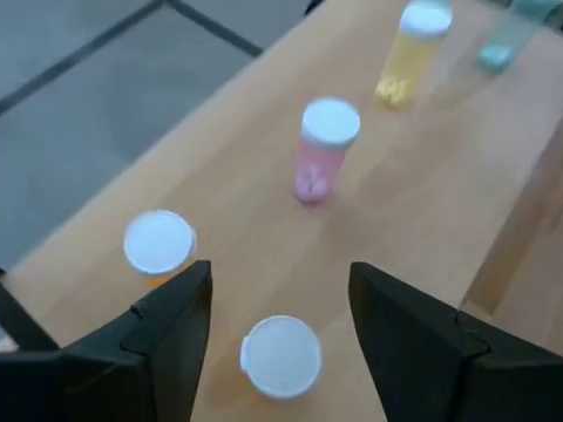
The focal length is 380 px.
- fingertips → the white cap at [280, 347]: 3 cm
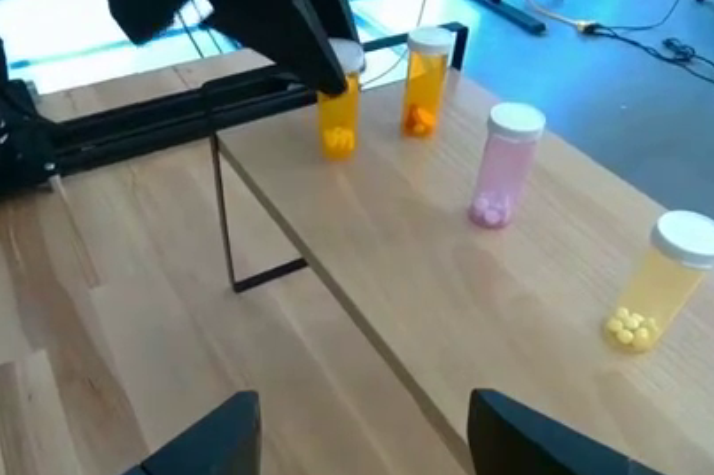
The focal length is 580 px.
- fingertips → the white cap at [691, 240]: 17 cm
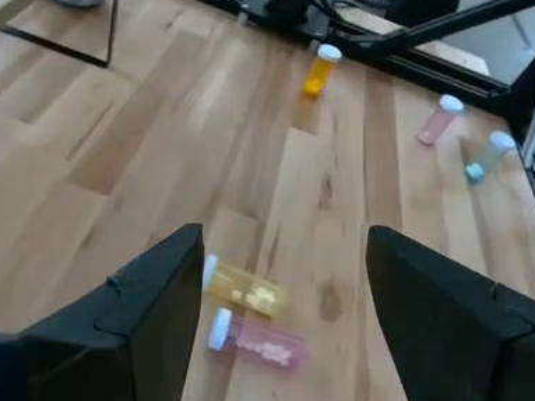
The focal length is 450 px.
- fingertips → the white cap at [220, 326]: 22 cm
